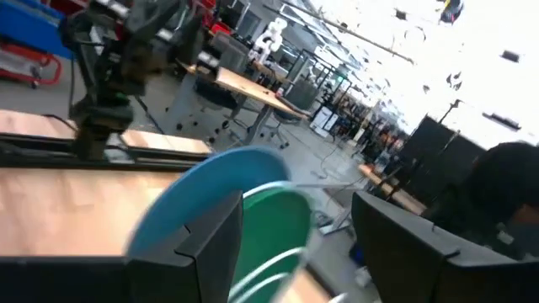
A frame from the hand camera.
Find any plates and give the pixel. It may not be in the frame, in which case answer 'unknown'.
x=295, y=253
